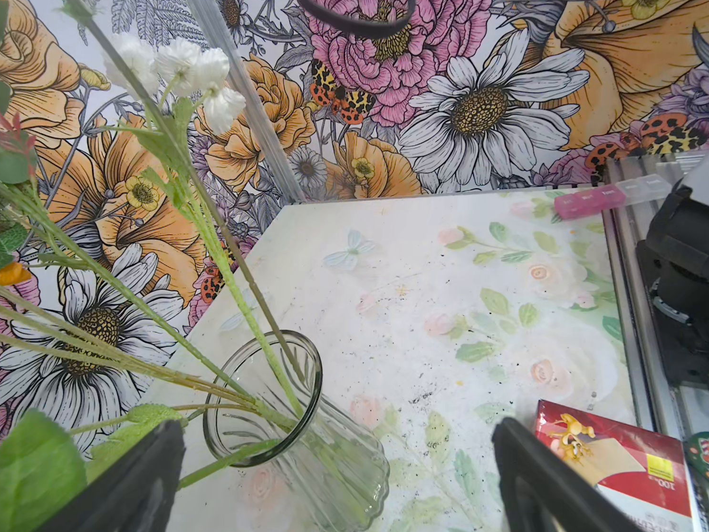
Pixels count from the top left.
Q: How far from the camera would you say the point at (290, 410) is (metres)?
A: I'd estimate 0.284 m.
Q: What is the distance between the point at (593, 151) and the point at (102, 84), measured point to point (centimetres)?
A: About 88.1 cm, straight-line.
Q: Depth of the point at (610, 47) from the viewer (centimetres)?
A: 50.5 cm.
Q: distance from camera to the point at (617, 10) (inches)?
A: It's roughly 18.7 in from the lens.
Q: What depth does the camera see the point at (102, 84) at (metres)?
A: 0.516 m from the camera.
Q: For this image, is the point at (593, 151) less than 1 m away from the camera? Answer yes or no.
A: Yes
